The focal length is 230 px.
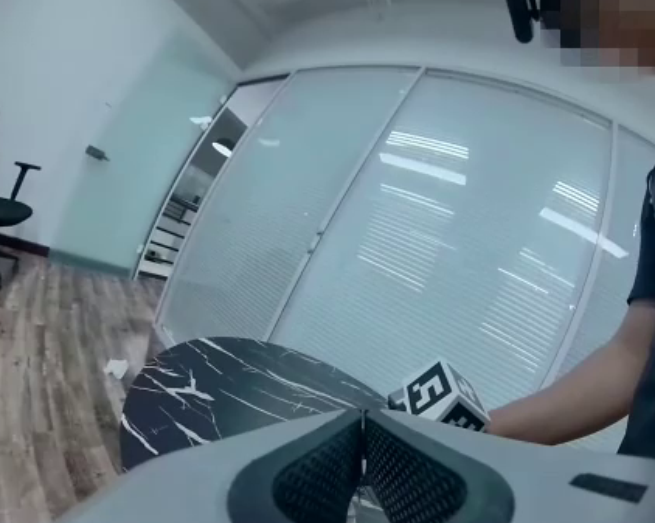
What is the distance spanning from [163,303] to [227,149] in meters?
1.888

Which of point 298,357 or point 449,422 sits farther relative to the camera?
point 298,357

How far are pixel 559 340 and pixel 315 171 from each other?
134.9 cm

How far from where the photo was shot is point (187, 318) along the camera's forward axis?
1453mm

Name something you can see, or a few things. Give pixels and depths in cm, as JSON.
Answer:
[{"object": "table", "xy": [219, 379], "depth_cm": 45.2}]

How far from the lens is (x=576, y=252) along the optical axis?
0.599 m

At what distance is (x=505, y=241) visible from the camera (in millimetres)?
743

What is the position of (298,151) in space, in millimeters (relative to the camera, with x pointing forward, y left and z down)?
(1386, 181, -665)

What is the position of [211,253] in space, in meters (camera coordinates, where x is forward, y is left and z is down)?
(1.485, 0.750, -0.062)

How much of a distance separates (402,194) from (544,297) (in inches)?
27.76

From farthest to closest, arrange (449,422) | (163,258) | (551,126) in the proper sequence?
(163,258) → (551,126) → (449,422)

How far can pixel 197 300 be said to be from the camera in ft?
4.713

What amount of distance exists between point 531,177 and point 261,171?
1469mm

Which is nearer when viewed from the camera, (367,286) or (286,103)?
(367,286)

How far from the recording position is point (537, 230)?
0.693 meters

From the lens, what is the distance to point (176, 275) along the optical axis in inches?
64.90

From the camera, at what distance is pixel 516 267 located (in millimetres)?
699

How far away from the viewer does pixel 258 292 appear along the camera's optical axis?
1.200m
